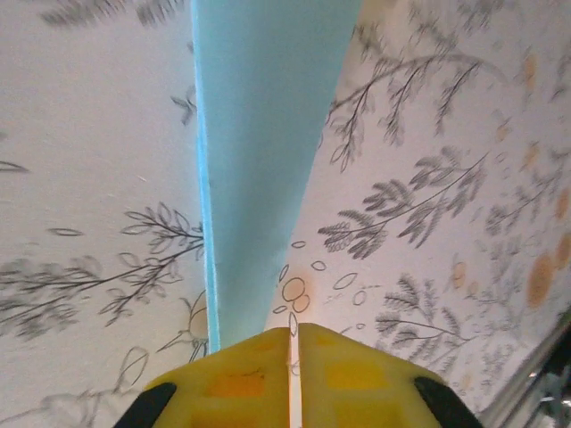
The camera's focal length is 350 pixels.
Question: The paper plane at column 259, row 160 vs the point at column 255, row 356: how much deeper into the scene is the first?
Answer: The paper plane at column 259, row 160 is farther by 2.7 centimetres.

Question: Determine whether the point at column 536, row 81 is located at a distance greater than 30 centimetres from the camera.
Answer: No.

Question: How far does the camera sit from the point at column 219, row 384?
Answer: The camera is 7.0 centimetres from the point at column 219, row 384.

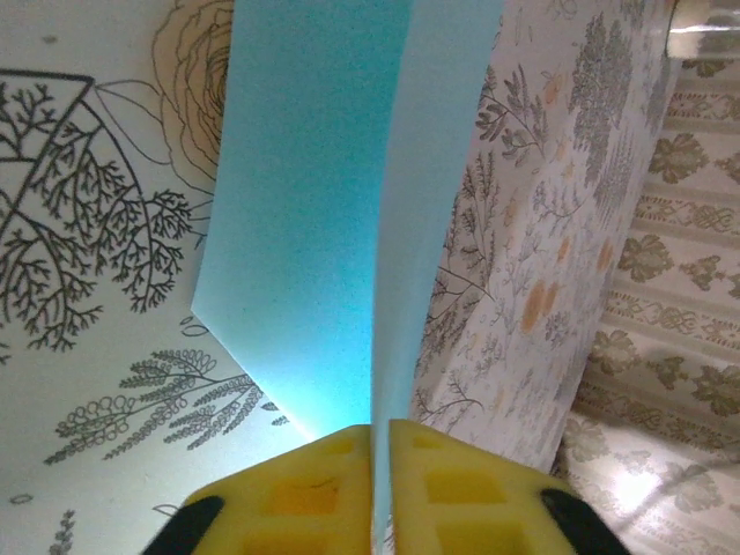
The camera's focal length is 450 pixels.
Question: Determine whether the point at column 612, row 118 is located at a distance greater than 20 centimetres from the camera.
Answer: Yes.

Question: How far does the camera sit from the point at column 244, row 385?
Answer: The camera is 11.1 centimetres from the point at column 244, row 385.

